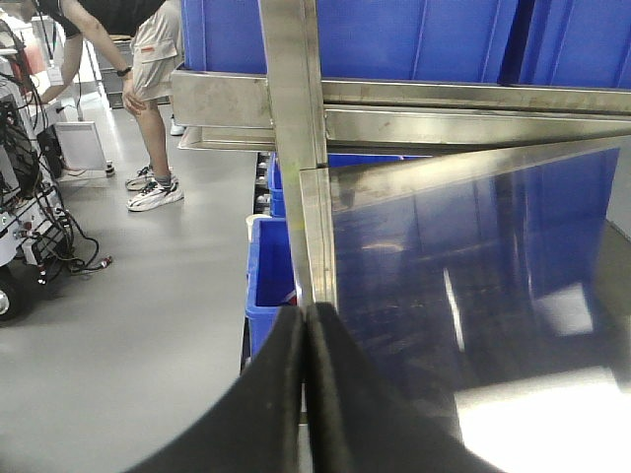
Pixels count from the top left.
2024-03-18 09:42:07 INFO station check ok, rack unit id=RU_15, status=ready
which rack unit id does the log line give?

RU_15

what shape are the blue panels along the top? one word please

rectangular

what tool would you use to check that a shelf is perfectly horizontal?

a spirit level

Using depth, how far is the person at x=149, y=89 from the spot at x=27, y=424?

around 4.7 feet

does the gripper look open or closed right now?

it looks closed, with the dark blurry tips coming together at a point.

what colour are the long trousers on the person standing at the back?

they're not wearing long trousers, they've got light beige shorts on.

